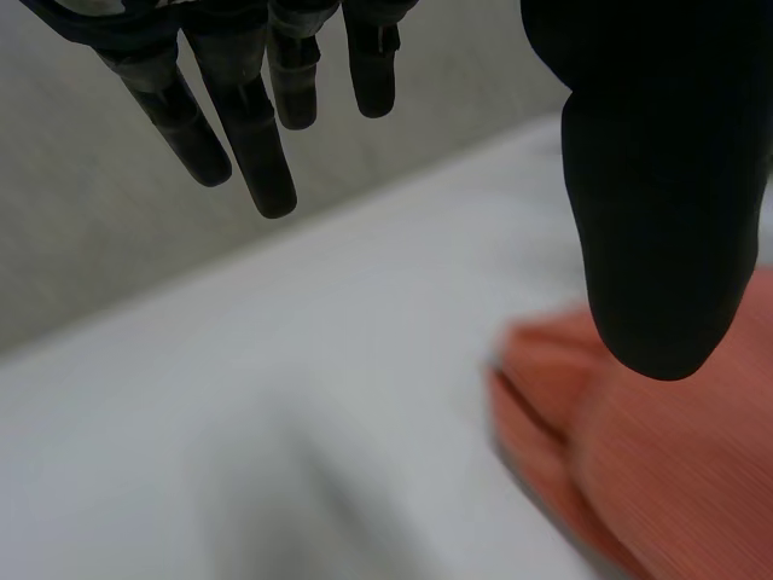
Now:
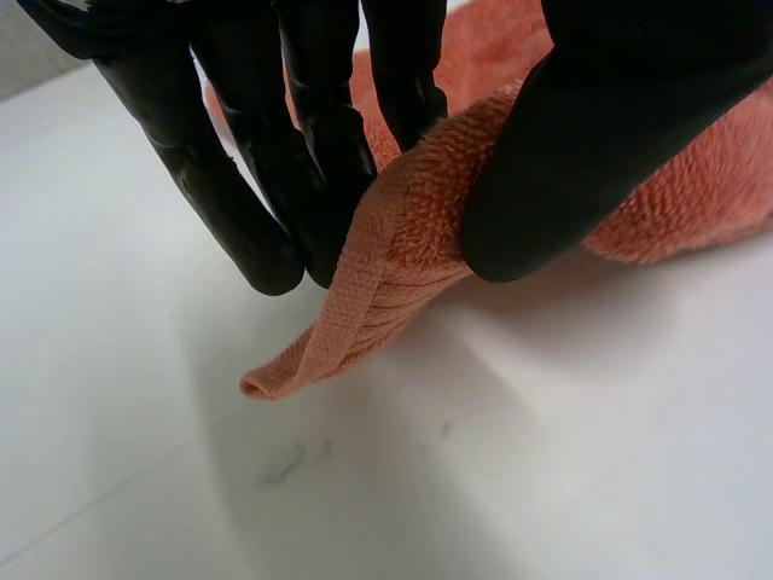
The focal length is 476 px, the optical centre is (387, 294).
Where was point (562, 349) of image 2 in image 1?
out of view
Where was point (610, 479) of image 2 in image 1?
out of view
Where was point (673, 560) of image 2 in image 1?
out of view
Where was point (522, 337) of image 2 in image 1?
out of view
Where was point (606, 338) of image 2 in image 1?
out of view
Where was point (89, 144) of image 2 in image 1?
[30, 435]
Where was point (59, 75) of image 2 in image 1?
[32, 342]
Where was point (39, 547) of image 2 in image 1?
out of view
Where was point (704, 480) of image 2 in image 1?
out of view
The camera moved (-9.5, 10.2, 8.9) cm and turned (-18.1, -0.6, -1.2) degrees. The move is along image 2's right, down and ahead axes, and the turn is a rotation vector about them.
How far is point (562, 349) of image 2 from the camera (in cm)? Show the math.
Same point in image 1: out of view, so can't triangulate
Estimated depth ~ 16.5 cm
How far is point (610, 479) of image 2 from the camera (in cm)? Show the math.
Same point in image 1: out of view, so can't triangulate
Estimated depth ~ 13.6 cm
